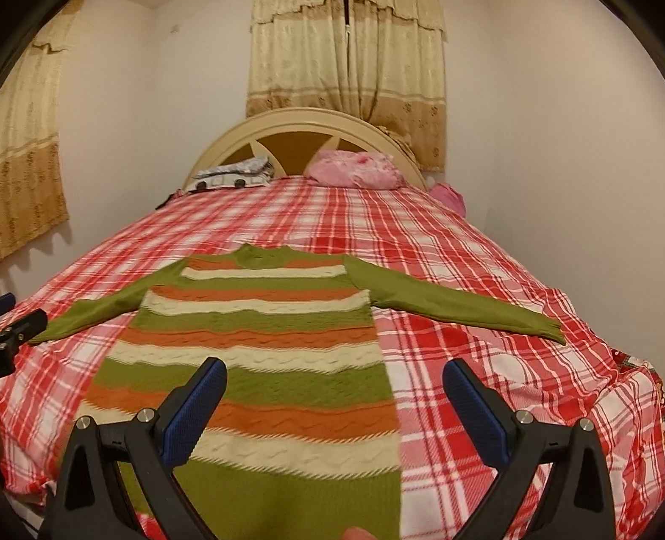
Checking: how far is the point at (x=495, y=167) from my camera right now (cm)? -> 175.6 cm
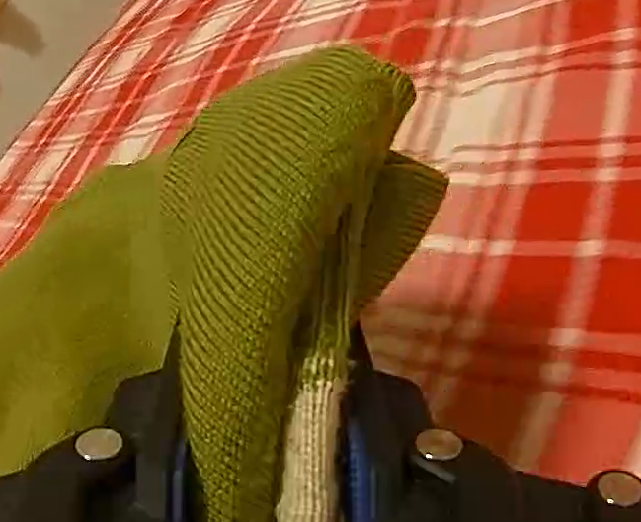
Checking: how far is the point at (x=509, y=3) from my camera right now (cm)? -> 33.3 cm
